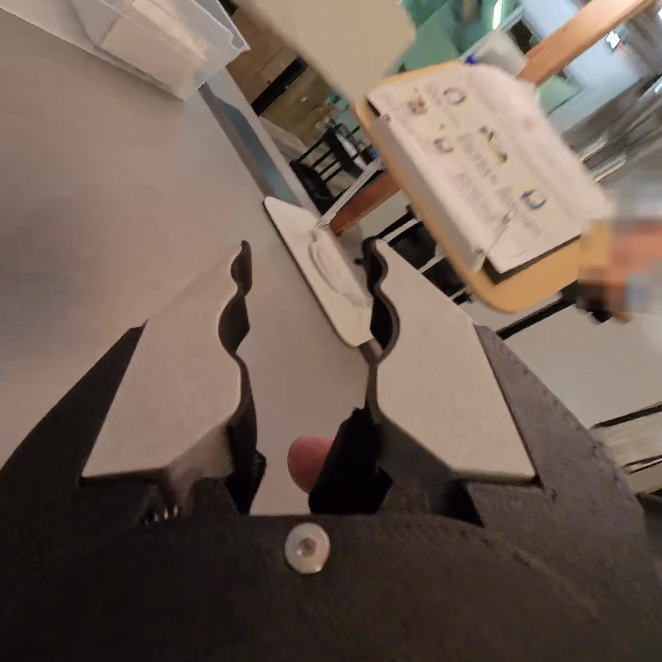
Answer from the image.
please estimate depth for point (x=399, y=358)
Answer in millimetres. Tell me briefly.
Looking through the camera, point (x=399, y=358) is about 86 millimetres away.
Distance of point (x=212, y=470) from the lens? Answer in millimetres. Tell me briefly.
Point (x=212, y=470) lies at roughly 71 millimetres from the camera.
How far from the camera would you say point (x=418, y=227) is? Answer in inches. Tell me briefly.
Point (x=418, y=227) has a depth from the camera of 88.5 inches.
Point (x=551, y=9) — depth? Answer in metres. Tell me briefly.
Point (x=551, y=9) has a depth from the camera of 3.099 metres.
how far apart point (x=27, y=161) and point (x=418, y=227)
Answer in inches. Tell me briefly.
A string stretched from point (x=27, y=161) to point (x=418, y=227) would measure 87.3 inches.
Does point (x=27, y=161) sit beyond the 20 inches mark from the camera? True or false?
false
